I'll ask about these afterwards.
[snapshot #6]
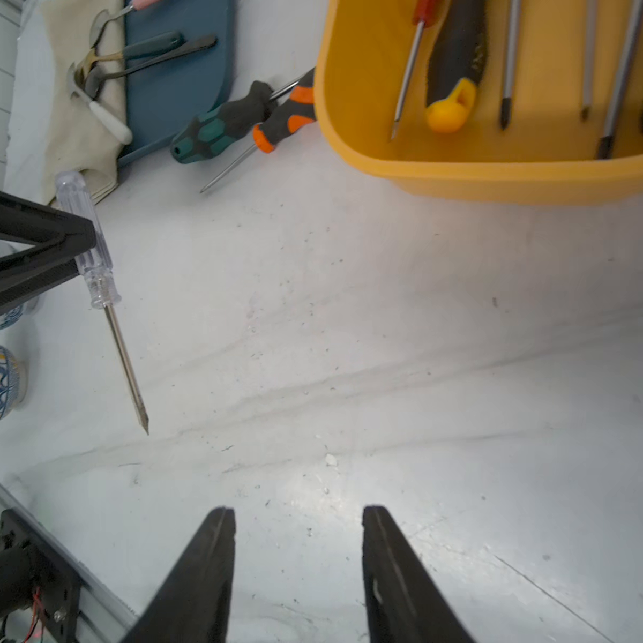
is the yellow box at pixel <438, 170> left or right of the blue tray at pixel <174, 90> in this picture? right
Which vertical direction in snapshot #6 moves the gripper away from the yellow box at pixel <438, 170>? down
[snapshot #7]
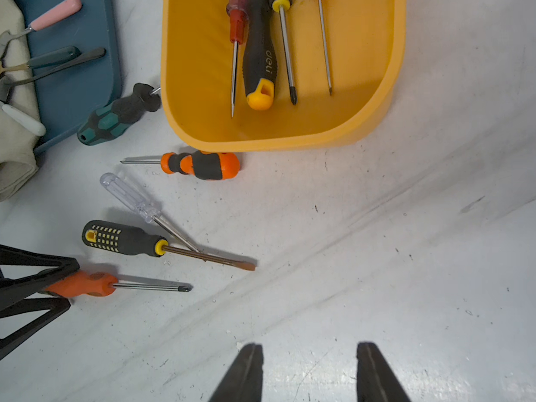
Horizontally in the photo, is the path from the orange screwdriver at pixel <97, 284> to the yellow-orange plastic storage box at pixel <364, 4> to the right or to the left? right
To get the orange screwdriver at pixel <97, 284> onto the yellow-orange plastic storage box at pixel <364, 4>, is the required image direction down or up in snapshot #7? up
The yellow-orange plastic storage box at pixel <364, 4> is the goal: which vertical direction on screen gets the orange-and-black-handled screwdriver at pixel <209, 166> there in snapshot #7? up
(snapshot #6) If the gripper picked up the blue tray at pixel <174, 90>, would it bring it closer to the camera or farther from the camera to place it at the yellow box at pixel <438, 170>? closer
